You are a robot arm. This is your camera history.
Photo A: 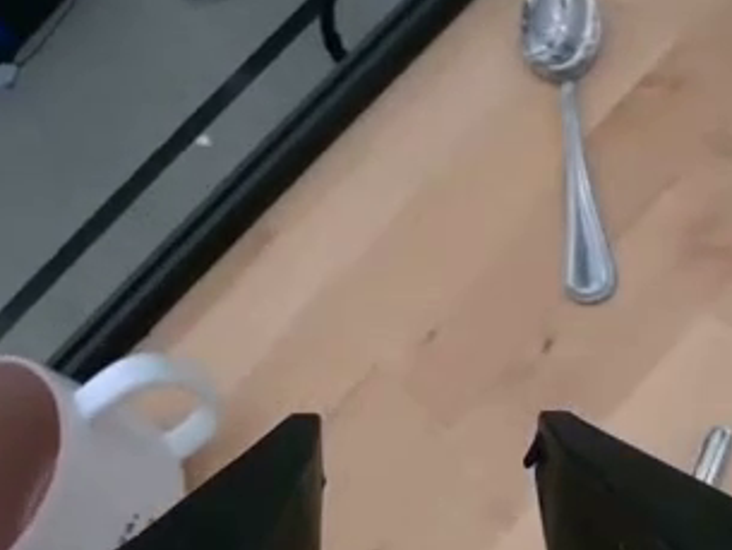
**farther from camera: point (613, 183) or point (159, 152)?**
point (159, 152)

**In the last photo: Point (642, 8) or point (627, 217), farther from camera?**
point (642, 8)

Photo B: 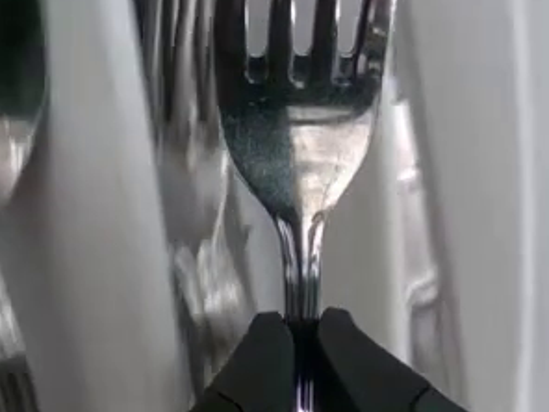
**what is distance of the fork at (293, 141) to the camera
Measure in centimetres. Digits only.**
9.6

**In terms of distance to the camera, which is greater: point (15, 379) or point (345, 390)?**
point (15, 379)

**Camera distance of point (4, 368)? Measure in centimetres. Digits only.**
10.2

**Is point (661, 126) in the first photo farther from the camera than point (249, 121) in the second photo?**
yes

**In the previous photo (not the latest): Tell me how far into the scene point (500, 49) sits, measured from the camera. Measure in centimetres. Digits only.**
41.2

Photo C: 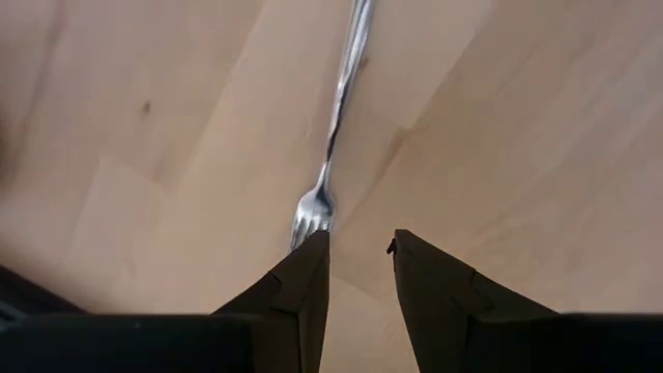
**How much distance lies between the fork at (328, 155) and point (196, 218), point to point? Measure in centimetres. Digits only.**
8.7

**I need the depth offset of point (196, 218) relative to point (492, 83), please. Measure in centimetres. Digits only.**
3.5

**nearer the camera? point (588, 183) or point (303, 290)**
point (303, 290)

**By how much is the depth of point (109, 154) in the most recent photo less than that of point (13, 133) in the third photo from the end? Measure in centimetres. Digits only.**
187.5

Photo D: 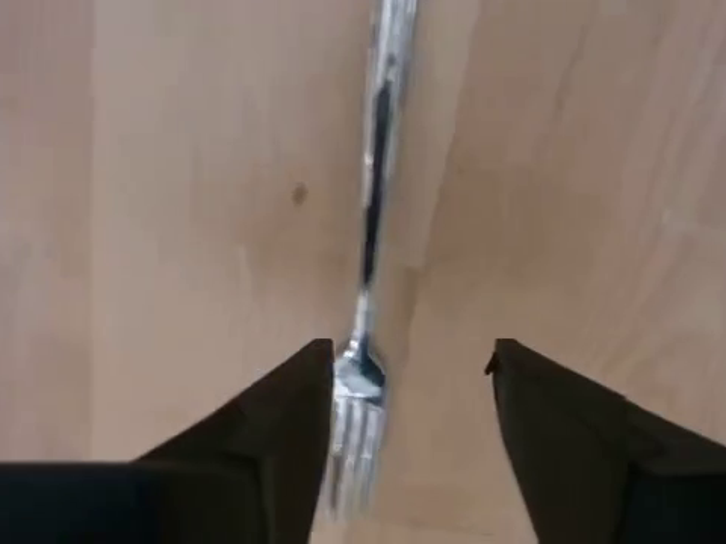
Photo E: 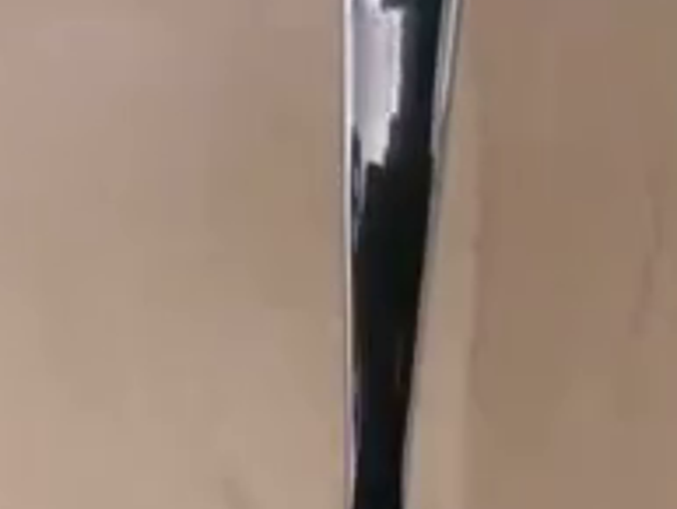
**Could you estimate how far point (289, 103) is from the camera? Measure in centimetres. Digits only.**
16.6

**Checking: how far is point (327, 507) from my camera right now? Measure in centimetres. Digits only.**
18.1

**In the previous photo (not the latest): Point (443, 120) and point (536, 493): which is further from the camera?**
point (443, 120)

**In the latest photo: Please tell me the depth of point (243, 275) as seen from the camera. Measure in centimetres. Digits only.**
17.2

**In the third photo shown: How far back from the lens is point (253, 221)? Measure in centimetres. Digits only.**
19.3

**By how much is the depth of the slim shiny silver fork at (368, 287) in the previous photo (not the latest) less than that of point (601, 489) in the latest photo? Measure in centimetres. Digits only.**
3.9

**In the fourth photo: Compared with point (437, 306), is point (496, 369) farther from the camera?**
no

